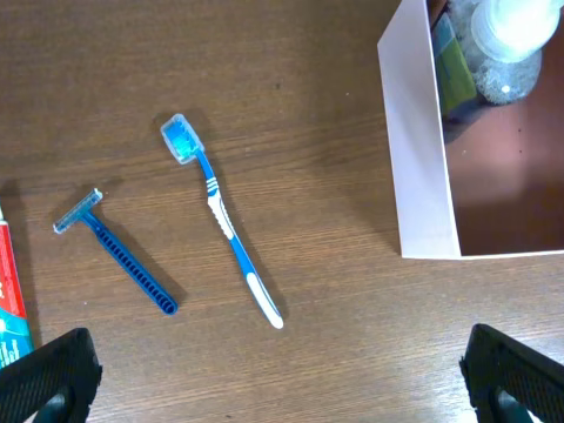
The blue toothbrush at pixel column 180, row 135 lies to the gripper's left.
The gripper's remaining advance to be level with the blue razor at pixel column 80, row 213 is twenty centimetres.
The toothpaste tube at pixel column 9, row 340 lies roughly twenty-eight centimetres from the fingertips.
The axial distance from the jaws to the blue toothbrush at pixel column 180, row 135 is twenty-three centimetres.
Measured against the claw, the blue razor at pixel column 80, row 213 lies left.
